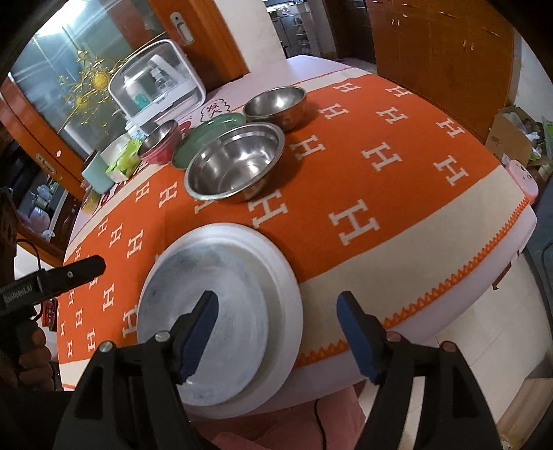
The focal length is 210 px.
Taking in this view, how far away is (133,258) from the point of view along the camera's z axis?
0.309 metres

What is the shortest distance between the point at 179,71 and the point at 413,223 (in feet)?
2.270

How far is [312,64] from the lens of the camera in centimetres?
48.9

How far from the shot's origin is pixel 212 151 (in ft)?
0.990

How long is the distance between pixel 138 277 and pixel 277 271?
241 mm

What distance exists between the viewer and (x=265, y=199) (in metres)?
0.269

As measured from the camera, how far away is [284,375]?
15.4 centimetres

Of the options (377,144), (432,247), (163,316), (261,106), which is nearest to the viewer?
(432,247)

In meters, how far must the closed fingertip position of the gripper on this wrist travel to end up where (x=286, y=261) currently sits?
0.075

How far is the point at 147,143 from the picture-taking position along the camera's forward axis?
1.337 feet

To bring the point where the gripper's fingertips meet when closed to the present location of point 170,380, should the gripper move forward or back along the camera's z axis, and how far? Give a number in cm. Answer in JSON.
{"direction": "back", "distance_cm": 7.9}

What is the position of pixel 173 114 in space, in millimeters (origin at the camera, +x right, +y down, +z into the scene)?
(-332, -392, 530)

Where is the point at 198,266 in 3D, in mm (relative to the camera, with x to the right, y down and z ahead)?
(-95, 35, 239)

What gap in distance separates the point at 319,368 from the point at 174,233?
0.886ft

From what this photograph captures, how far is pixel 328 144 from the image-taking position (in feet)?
0.934

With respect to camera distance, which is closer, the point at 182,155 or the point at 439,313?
the point at 439,313

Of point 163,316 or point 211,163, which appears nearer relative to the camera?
point 163,316

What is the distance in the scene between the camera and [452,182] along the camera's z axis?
0.194 meters

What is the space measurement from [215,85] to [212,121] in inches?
14.37

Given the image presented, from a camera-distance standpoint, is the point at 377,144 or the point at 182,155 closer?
the point at 377,144

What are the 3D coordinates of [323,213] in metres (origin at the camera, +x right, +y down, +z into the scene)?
(0.052, -0.027, 0.233)

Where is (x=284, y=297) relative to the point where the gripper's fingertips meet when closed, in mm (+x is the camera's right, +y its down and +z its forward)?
(5, 17, 57)

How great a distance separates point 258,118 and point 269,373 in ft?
1.073

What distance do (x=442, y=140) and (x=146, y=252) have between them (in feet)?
1.675

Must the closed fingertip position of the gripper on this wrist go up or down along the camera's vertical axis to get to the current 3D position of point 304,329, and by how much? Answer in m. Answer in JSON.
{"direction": "down", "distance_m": 0.049}

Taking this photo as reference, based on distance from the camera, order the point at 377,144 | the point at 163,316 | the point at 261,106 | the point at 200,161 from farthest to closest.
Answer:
1. the point at 261,106
2. the point at 200,161
3. the point at 377,144
4. the point at 163,316

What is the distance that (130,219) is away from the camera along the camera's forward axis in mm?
370
